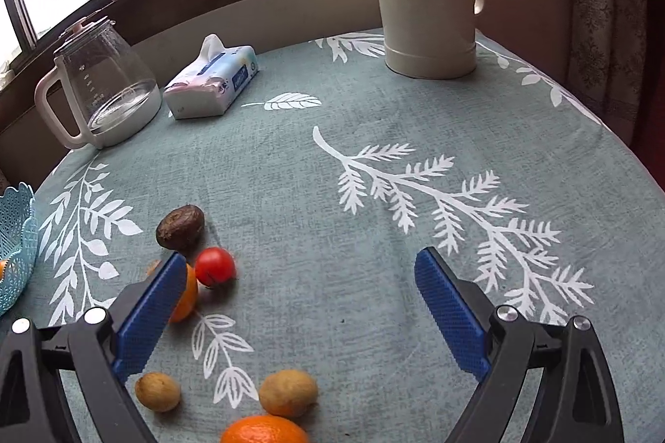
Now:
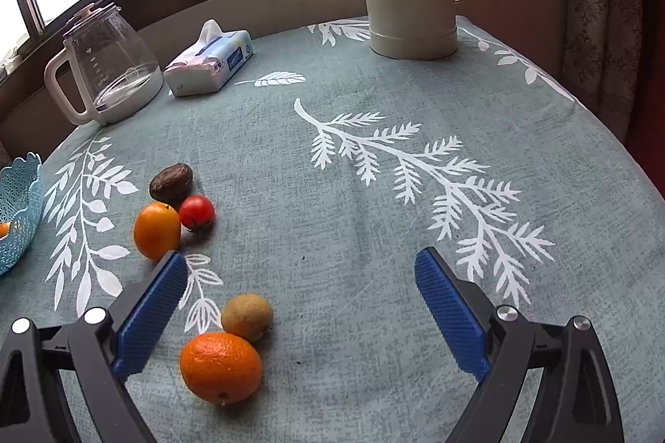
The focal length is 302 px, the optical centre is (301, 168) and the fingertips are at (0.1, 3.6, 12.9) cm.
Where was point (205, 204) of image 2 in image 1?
[223, 258]
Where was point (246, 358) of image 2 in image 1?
out of view
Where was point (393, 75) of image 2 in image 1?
[417, 98]
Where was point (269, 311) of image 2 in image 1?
[313, 388]
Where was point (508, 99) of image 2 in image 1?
[537, 125]
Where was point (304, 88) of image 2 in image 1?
[321, 114]
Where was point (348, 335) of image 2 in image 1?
[398, 403]
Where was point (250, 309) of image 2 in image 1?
[295, 390]
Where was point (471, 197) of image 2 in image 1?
[514, 243]
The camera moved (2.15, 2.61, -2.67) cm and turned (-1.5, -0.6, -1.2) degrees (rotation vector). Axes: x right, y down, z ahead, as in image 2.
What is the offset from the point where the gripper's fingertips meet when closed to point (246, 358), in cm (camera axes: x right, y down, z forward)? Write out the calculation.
In image 1: out of view, so can't triangulate
Depth ≈ 11.4 cm
Right of the camera ≈ -2.4 cm
Down from the camera ≈ 8.6 cm
From the fingertips = (right, down, depth) - fingertips = (-2.4, 8.6, 11.4) - (0.1, 3.6, 12.9) = (-2.5, 5.0, -1.5) cm
Between the fingers? no
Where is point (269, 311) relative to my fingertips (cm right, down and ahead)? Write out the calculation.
In image 1: (313, 388)
Lens distortion: too large to triangulate
Depth ≈ 14.0 cm
Right of the camera ≈ -1.6 cm
Down from the camera ≈ 7.3 cm
From the fingertips = (right, down, depth) - fingertips = (-1.6, 7.3, 14.0) - (0.1, 3.6, 12.9) = (-1.7, 3.7, 1.1) cm
Between the fingers? no
